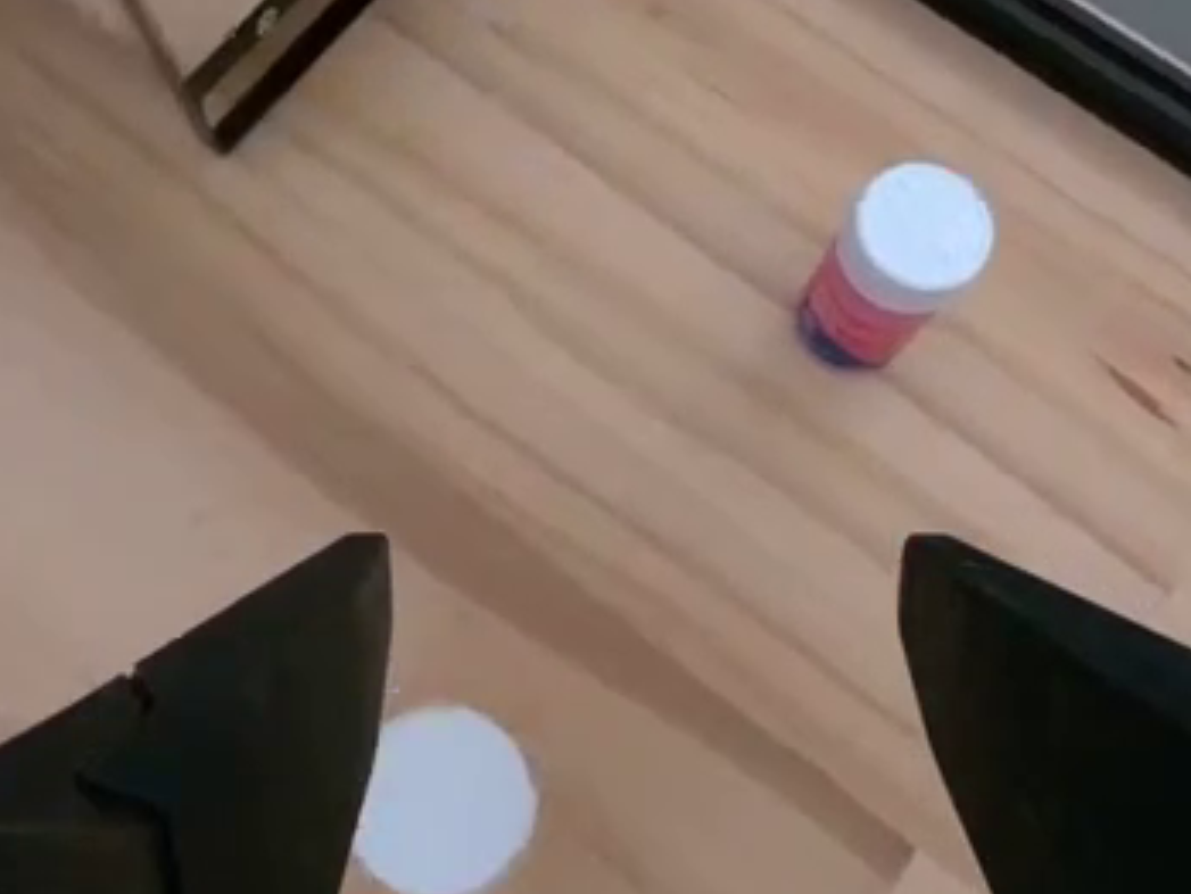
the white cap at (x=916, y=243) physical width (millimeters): 42
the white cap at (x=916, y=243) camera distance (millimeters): 301
